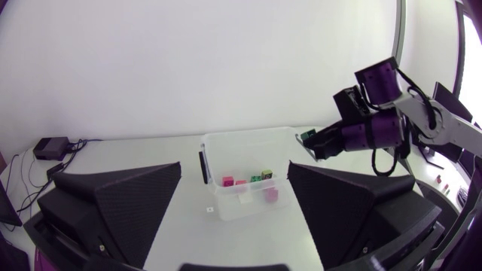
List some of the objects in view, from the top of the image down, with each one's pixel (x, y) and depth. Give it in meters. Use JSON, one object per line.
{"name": "clear plastic bin", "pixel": [242, 154], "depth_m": 0.492}
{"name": "pink cube", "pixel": [227, 181], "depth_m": 0.488}
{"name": "pink cube", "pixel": [271, 194], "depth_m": 0.490}

